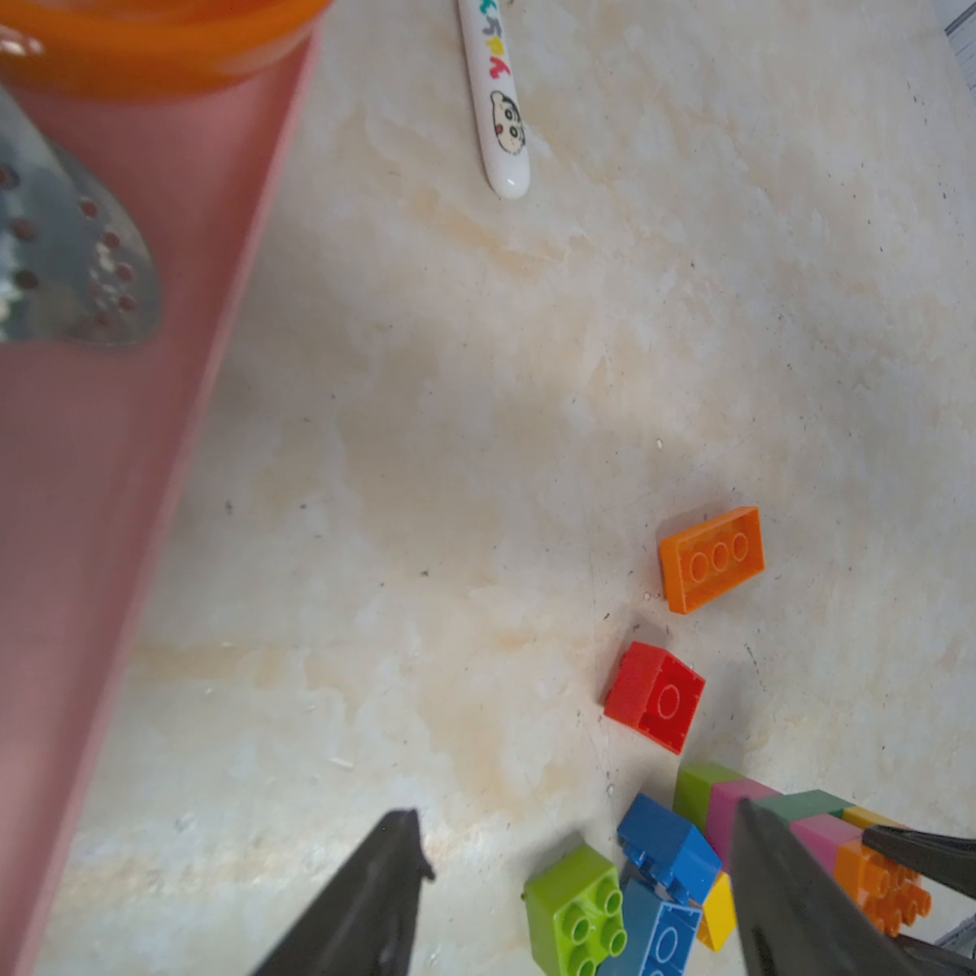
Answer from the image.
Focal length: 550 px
1. Estimate the distance between the camera and the orange top brick at (x=711, y=557). Give it in millimetres.
250 millimetres
2. How far is the lime square plastic brick at (x=575, y=896) from me, looking through this camera? Give it in millimetres.
199 millimetres
3. What's the minimum gripper opening that fits around the orange top brick at (x=711, y=557)? Give it in millimetres.
34 millimetres
4. Measure the straight-line distance from the lime square plastic brick at (x=575, y=896) to the orange top brick at (x=711, y=557). Give it in millimetres.
138 millimetres
